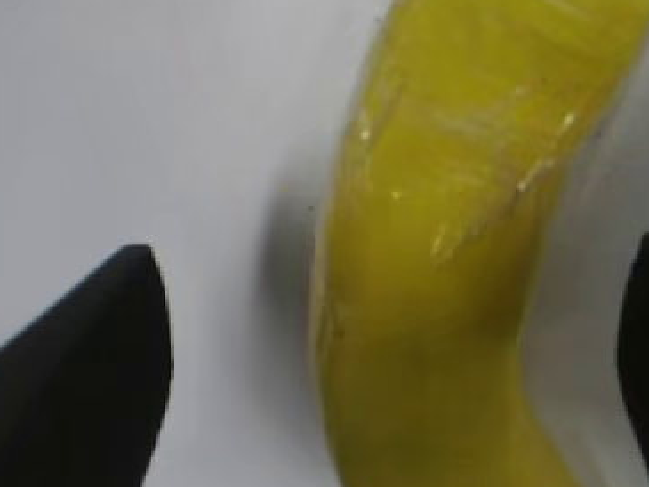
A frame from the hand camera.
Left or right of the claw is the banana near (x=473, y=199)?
Going by the photo, right.
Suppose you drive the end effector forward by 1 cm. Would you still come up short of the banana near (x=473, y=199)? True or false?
true
